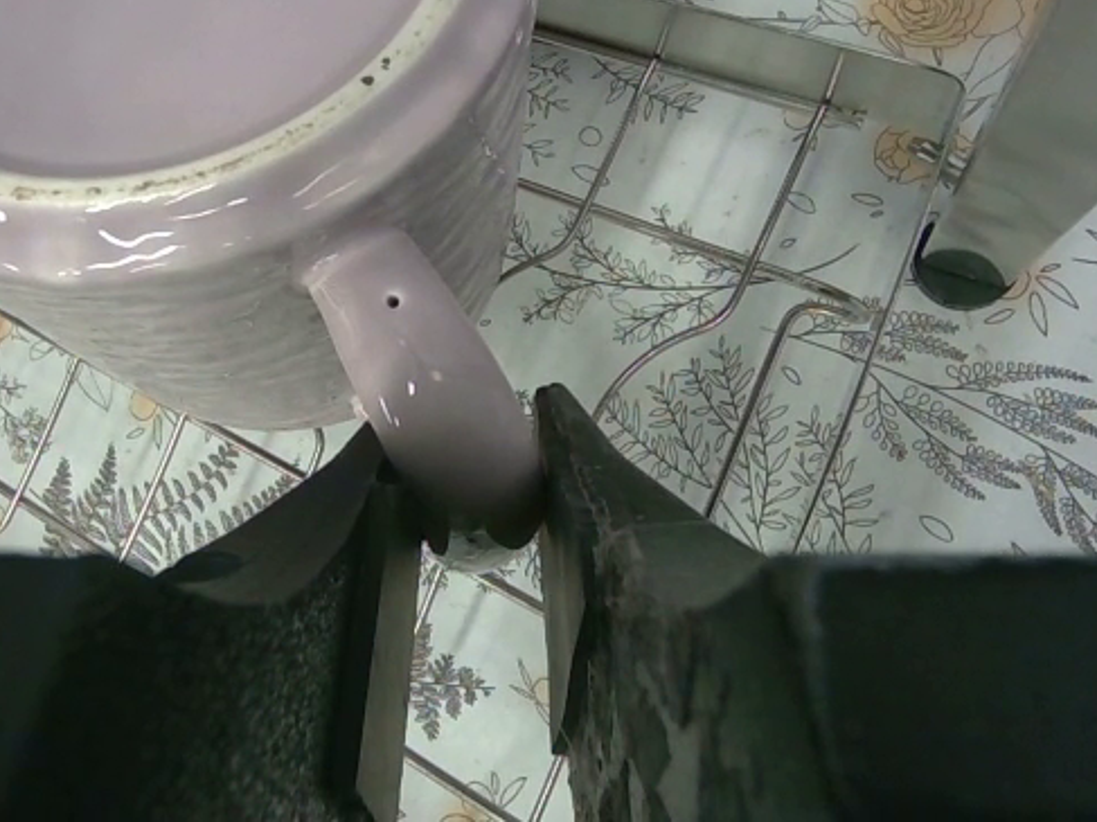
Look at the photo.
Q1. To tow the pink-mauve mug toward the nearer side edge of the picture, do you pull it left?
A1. yes

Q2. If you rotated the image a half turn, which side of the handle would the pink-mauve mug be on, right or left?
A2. right

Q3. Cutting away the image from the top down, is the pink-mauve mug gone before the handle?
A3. yes

